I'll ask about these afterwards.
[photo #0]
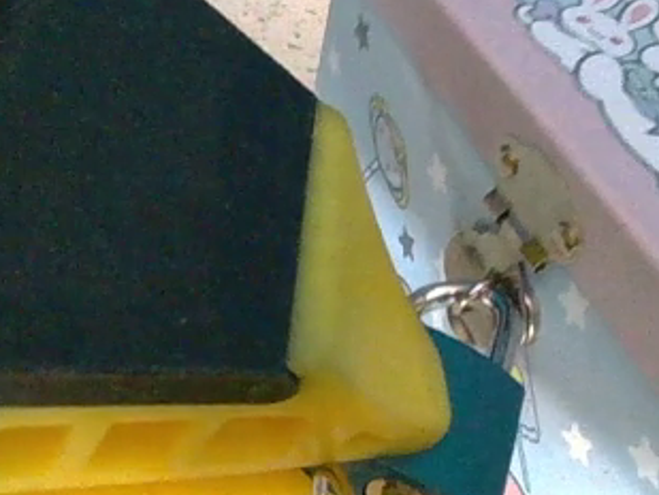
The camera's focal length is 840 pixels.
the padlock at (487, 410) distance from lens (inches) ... 4.2
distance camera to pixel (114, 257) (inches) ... 2.5
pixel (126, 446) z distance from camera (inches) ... 2.8
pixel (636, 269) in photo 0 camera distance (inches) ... 4.4
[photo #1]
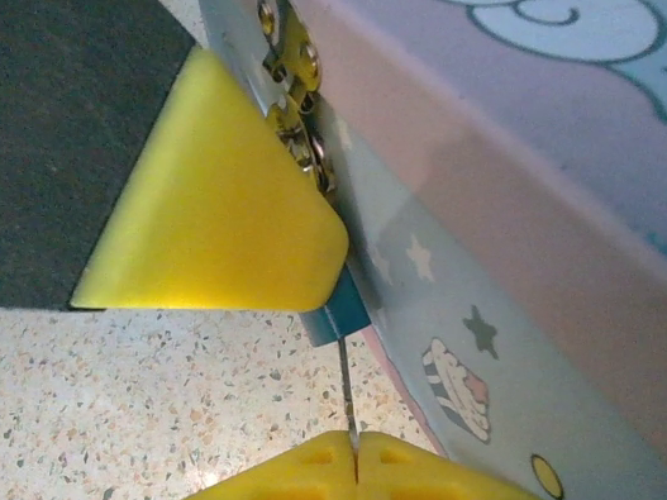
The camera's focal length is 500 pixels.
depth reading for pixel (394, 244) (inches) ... 2.9
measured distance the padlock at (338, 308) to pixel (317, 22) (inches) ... 1.8
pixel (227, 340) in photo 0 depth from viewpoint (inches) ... 2.6
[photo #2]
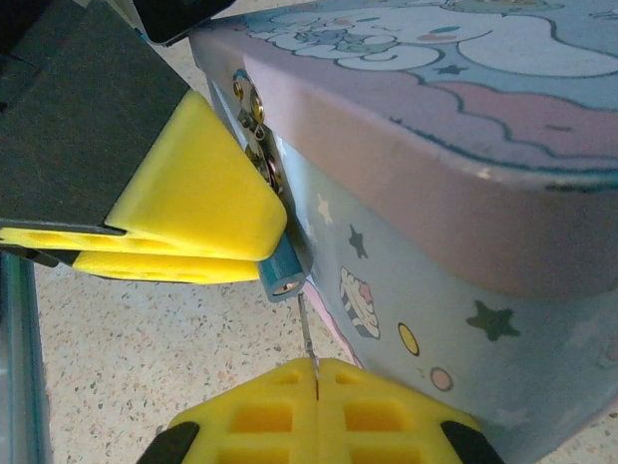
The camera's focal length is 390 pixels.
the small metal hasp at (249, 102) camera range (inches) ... 4.0
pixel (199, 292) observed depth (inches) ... 9.2
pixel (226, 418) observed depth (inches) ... 2.6
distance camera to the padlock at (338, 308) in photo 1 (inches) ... 3.4
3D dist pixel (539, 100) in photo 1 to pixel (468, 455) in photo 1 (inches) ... 2.4
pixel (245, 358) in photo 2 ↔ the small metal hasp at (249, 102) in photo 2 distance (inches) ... 5.4
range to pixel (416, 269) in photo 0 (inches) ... 6.7
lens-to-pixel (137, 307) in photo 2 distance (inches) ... 9.9
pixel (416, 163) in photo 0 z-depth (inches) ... 6.2
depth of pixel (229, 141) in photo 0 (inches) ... 3.1
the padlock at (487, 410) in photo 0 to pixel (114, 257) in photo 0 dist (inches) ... 2.3
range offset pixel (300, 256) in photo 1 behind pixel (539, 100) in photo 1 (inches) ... 1.4
